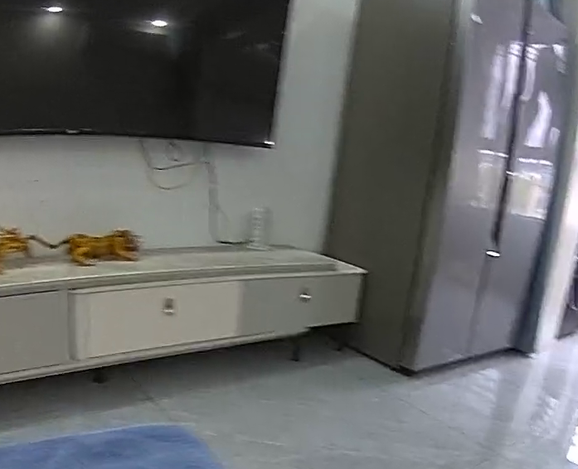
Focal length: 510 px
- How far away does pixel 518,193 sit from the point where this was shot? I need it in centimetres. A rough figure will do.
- 217 centimetres
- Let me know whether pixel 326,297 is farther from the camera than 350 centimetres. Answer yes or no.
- no
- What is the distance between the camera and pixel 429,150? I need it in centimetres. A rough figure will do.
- 190 centimetres
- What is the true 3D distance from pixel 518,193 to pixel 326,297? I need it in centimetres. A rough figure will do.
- 102 centimetres
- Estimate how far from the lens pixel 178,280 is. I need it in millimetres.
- 1621 millimetres
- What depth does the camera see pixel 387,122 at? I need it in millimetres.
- 2066 millimetres
